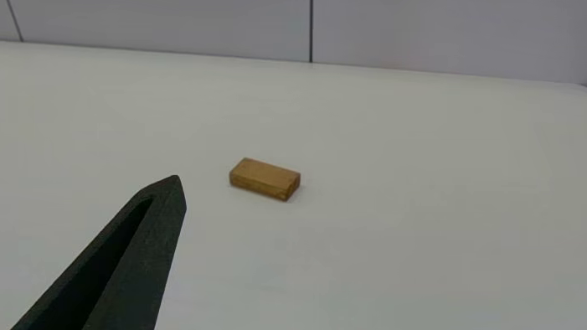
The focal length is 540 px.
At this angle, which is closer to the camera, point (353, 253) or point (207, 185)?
point (353, 253)

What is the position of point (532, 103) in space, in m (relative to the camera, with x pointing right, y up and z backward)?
(0.282, 0.072, -0.621)

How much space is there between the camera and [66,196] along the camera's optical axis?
48.6cm

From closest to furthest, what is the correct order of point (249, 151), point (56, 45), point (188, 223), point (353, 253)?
point (353, 253) < point (188, 223) < point (249, 151) < point (56, 45)

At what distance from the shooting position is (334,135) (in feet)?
1.855

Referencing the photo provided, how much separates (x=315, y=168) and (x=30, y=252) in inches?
9.73

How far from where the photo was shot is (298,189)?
490 mm

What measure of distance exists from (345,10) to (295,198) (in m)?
0.283

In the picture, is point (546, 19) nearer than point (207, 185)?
No

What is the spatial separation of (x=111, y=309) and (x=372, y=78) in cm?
61.6

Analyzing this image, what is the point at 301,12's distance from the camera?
66.6 cm

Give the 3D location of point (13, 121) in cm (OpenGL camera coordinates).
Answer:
(-28.9, 4.4, -59.5)

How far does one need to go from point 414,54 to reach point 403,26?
40 mm

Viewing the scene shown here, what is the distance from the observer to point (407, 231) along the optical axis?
1.444 feet

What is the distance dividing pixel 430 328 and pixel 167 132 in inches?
13.40

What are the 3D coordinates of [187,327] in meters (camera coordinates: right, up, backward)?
(-0.071, -0.110, -0.365)

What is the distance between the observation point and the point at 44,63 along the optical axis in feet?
2.328

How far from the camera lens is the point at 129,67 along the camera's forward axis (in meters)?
0.701

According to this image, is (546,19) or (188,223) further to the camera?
(546,19)

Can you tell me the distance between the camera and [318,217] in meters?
0.457

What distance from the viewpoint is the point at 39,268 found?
0.415 metres

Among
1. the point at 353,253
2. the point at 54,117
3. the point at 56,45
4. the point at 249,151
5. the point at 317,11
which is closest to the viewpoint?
the point at 353,253

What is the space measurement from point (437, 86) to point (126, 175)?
14.64 inches
